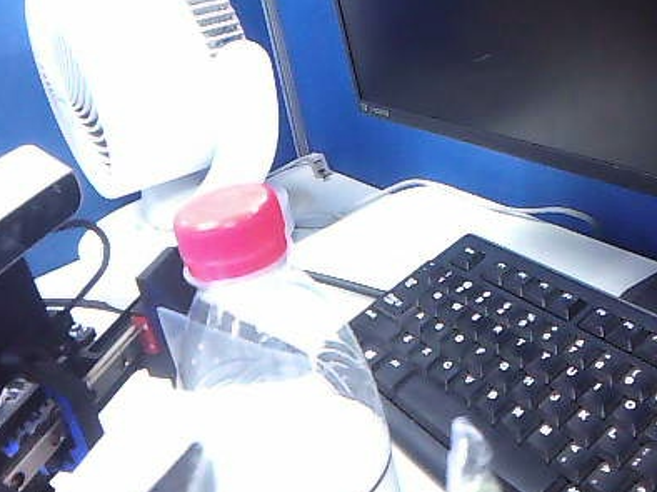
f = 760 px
Teleop check — nudging the hand 6.4 cm forward, would it still be short of the red cap seen at (230, 227)? True or false?
=> true
Tell the distance of the fingers tips to the keyboard seen at (642, 436).
=> 32.2 cm
Q: lateral offset of the bottle seen at (275, 377) from the end effector's fingertips.
=> left 3.0 cm
How far forward must the end effector still travel before its fingertips draw level with the bottle seen at (275, 377)?
=> 9.4 cm
Side of the red cap seen at (230, 227) with respect to the end effector: left or right?
=> left
